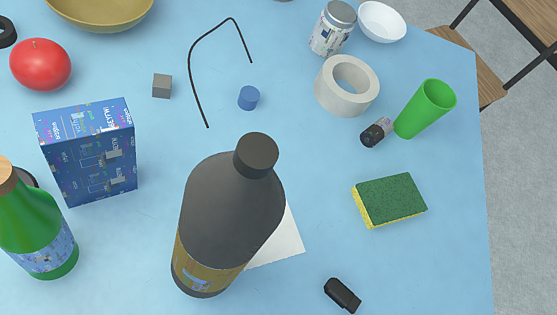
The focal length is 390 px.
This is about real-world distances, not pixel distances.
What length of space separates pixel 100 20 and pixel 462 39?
66.29 inches

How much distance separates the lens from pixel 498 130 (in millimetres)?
2300

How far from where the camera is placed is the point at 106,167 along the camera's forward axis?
0.462m

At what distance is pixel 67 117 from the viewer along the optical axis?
399mm

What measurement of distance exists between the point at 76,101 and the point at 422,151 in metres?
0.607

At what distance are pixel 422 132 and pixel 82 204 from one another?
2.008ft

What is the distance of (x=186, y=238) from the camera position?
1.151 feet

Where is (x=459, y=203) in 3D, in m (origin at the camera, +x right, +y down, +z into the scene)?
(0.329, 0.083, 0.707)

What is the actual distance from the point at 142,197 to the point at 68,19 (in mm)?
303

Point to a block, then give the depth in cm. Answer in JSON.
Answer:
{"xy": [161, 86], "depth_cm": 61.4}

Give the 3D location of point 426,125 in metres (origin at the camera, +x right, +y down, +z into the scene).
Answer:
(0.267, -0.057, 0.699)

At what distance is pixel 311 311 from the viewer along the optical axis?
536 mm

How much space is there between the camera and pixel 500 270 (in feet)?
5.947

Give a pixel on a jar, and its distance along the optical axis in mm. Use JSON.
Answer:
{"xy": [332, 29], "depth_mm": 727}

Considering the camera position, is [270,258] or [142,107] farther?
[142,107]

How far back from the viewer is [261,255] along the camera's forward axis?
553mm

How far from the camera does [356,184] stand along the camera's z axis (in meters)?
0.632

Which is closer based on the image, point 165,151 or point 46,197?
point 46,197

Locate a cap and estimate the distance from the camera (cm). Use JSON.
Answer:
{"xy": [248, 98], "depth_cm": 65.3}

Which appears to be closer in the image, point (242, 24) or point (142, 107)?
point (142, 107)
